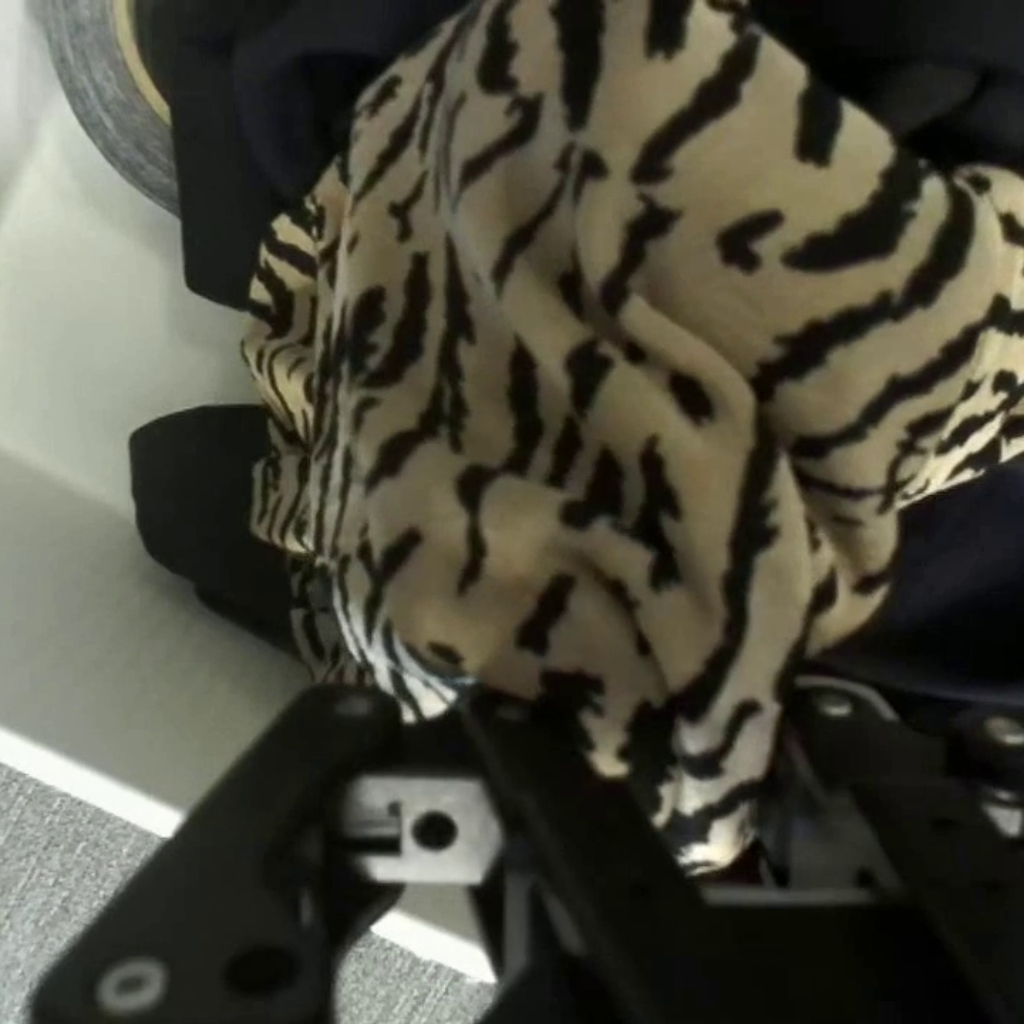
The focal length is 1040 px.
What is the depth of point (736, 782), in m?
0.127
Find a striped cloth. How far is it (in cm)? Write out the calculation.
Pixel: (583, 468)
Edge pixels: (484, 686), (807, 66)
Size in the image = sqrt((807 - 484)^2 + (686 - 66)^2) = 699 px
Actual size: about 7.9 cm
Distance from the camera = focal length * actual size / size in the image = 1040 * 7.9 / 699 = 11.8 cm
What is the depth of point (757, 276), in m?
0.116
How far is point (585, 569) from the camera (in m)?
0.127
